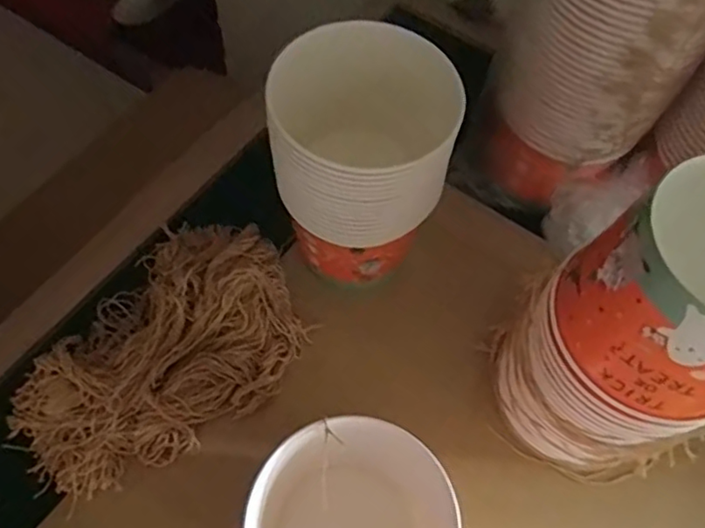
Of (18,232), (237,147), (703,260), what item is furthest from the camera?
(18,232)

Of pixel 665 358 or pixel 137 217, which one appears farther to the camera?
pixel 137 217

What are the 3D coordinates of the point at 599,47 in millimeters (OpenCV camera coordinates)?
(212, -186, 521)

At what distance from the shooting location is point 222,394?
609mm

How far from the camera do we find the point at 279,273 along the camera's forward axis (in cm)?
67.3

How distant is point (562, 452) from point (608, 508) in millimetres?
66

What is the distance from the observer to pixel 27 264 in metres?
1.101

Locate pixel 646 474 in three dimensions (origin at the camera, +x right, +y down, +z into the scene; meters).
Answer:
(0.286, 0.205, 0.593)

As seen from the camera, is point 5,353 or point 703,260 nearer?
point 703,260

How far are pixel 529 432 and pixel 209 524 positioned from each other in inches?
12.81

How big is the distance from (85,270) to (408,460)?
1.324 feet

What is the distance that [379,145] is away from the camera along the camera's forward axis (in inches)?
24.68

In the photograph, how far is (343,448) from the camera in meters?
0.476

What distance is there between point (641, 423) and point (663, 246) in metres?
0.170

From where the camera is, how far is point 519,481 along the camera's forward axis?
595 mm

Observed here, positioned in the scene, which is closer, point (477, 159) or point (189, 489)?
point (189, 489)

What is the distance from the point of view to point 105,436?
1.912 feet

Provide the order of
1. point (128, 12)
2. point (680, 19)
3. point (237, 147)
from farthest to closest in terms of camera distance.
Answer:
point (128, 12) > point (237, 147) > point (680, 19)

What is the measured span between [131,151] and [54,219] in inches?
7.49

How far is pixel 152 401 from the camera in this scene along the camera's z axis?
0.592 meters

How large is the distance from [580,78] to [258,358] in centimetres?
40.8

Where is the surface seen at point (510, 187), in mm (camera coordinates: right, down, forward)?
(187, -91, 719)

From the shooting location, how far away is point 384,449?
609 mm
